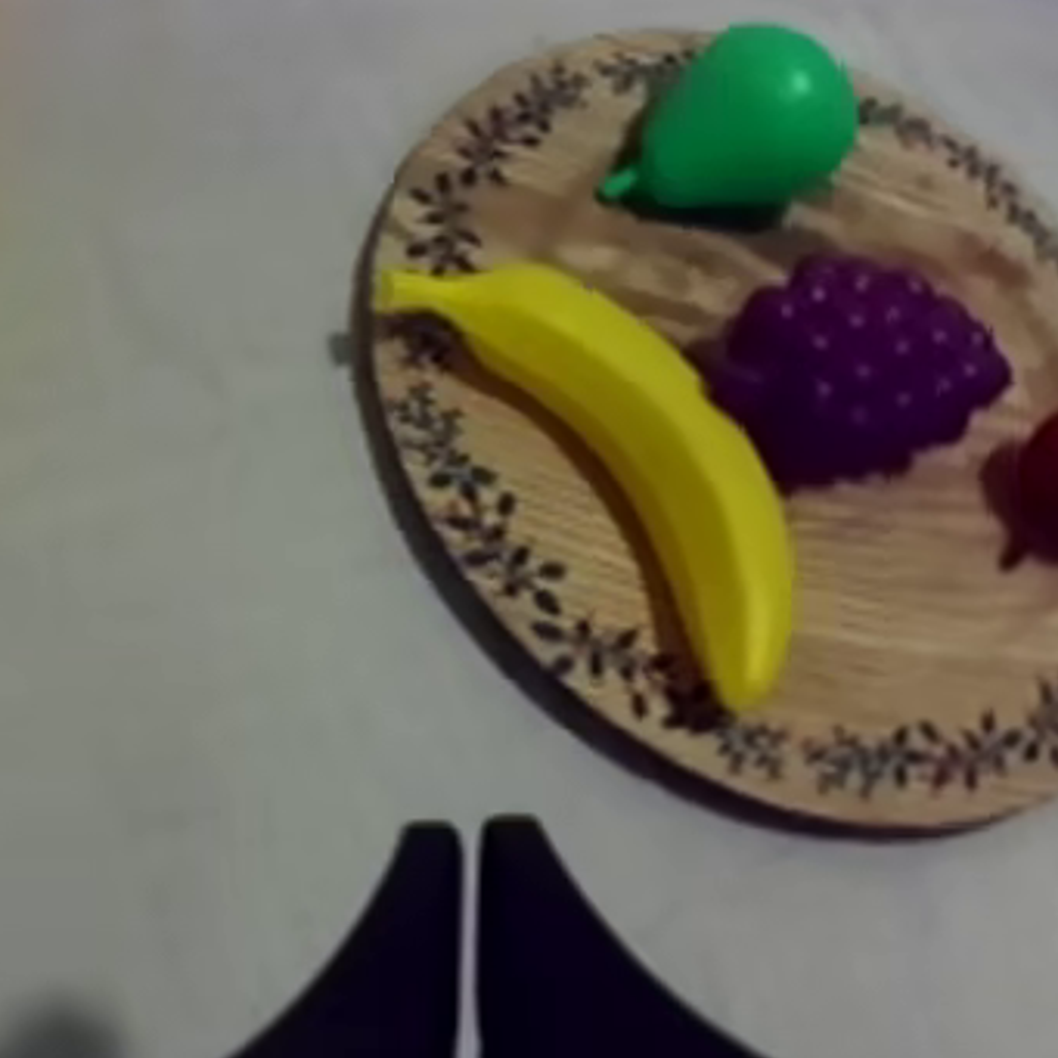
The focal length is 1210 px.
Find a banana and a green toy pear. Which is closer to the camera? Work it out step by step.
Banana: at (556, 333), depth ~ 34.2 cm
Green toy pear: at (752, 125), depth ~ 37.8 cm
Depths: 34.2 < 37.8
Answer: banana
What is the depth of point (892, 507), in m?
0.385
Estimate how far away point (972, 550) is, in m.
0.385
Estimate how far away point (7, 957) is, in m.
0.279
